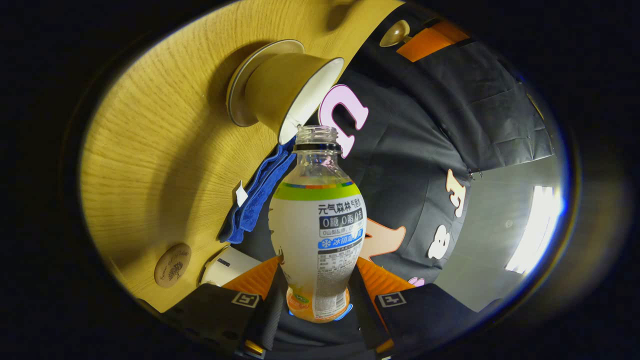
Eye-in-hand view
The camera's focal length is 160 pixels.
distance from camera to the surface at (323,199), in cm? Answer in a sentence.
Relative to the camera, the surface at (323,199) sits at a depth of 8 centimeters.
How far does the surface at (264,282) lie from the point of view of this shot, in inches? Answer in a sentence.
The surface at (264,282) has a depth from the camera of 3 inches.
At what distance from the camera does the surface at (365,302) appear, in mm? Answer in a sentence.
The surface at (365,302) appears at a camera distance of 65 millimeters.
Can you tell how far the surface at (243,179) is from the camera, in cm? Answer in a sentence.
The z-distance from the camera to the surface at (243,179) is 28 centimeters.
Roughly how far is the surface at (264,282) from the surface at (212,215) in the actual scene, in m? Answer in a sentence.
In the real scene, the surface at (264,282) and the surface at (212,215) are separated by 0.19 meters, point to point.
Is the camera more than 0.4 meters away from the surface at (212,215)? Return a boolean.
false
